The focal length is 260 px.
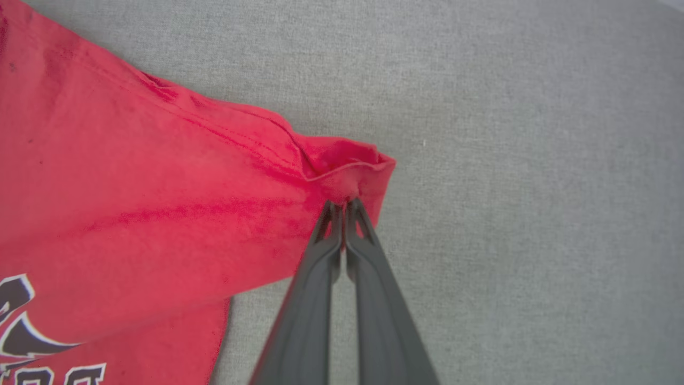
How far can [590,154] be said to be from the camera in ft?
0.582

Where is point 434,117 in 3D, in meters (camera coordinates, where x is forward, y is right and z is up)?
(0.175, 0.063, 0.049)

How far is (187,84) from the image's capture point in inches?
6.76

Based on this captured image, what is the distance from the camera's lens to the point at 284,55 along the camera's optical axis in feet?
0.582

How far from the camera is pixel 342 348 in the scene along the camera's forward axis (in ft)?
0.520

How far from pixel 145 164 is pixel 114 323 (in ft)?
0.316

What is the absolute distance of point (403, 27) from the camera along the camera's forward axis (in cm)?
18.5

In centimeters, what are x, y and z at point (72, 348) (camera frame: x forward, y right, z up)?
(14.6, -16.1, -9.5)

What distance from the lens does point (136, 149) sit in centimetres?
15.9

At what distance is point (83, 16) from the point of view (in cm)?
17.9

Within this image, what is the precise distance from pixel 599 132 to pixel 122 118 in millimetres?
323

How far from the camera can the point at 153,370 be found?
5.86 inches

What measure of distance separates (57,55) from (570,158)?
0.351m

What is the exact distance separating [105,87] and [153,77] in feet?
0.099

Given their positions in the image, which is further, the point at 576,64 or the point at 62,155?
the point at 576,64

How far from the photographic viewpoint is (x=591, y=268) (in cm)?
17.1

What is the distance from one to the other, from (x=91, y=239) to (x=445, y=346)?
8.97 inches

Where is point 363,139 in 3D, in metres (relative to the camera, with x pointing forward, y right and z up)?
(0.171, 0.014, 0.033)

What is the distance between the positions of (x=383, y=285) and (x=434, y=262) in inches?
4.37
